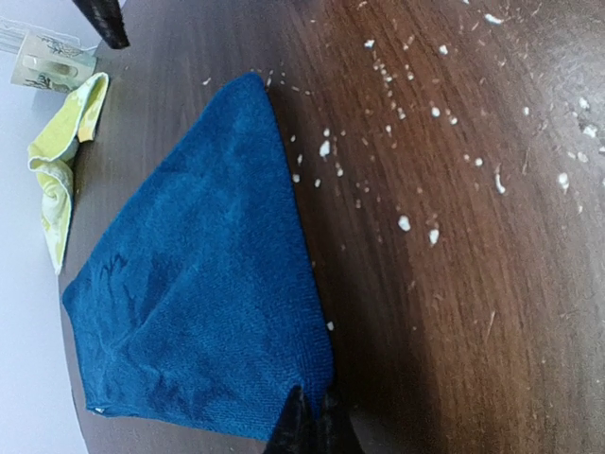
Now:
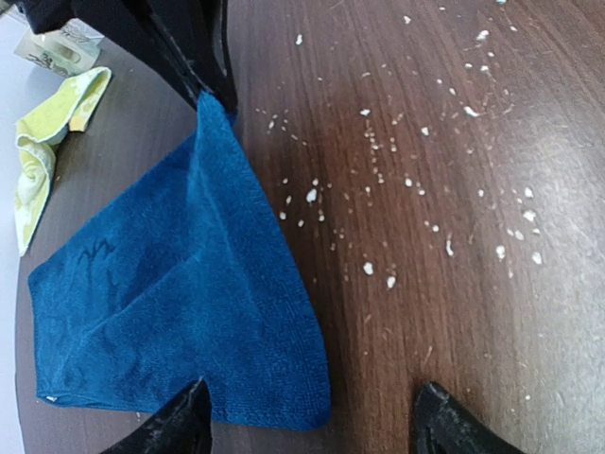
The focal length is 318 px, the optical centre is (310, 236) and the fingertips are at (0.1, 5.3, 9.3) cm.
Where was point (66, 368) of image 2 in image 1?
[105, 381]
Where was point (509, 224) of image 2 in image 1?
[567, 145]
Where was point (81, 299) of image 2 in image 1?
[108, 313]
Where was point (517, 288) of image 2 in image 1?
[590, 224]
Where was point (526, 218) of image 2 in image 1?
[586, 134]
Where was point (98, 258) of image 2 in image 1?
[115, 273]
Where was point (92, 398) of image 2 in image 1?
[131, 410]
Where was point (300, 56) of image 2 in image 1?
[287, 4]
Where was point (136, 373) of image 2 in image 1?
[163, 386]
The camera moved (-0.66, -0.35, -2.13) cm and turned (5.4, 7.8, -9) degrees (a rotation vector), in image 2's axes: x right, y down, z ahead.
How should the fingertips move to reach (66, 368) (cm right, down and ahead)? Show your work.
Same point in image 1: (105, 381)
Lens distortion: too large to triangulate
Depth: about 18.0 cm
Right of the camera: about -18.7 cm
Down from the camera: about 10.1 cm
From the fingertips = (right, down, depth) - fingertips = (-18.7, 10.1, 18.0) - (0.1, 5.3, 9.3) = (-18.8, 4.8, 8.7) cm
Between the fingers? no
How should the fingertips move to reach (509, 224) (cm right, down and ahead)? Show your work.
Same point in image 1: (567, 145)
Lens distortion: too large to triangulate
Depth: about 9.6 cm
Right of the camera: about 6.9 cm
Down from the camera: about -0.4 cm
From the fingertips = (right, down, depth) - fingertips = (6.9, -0.4, 9.6) - (0.1, 5.3, 9.3) = (6.8, -5.7, 0.3) cm
Between the fingers? no
